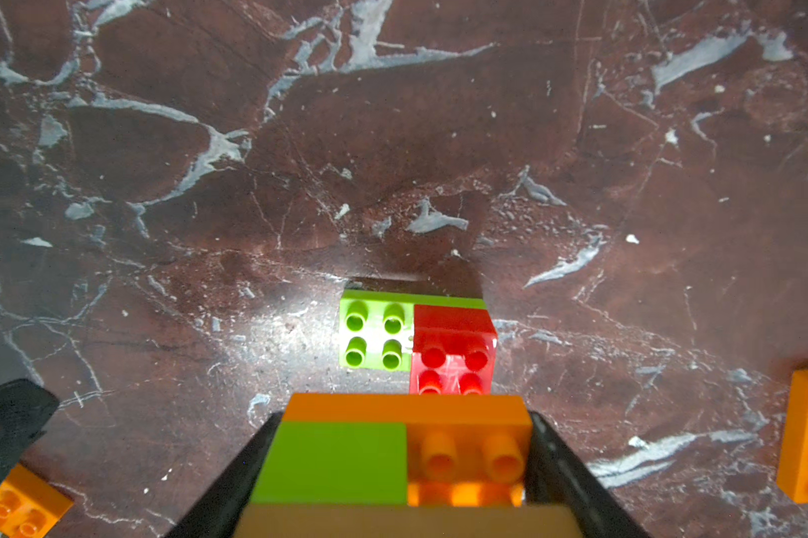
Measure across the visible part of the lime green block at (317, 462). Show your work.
True size ~ 3.1 cm
Opposite edges: (264, 462), (406, 463)
Apparent size = sqrt((406 - 264)**2 + (463 - 462)**2) = 142 px
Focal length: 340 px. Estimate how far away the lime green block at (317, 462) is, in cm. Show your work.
Depth = focal length * true size / apparent size = 340 * 3.1 / 142 = 7.4 cm
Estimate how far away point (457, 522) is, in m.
0.060
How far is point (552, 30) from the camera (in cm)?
12.6
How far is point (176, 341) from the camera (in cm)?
16.5
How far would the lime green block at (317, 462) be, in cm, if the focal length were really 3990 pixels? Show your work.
Depth = focal length * true size / apparent size = 3990 * 3.1 / 142 = 87.1 cm
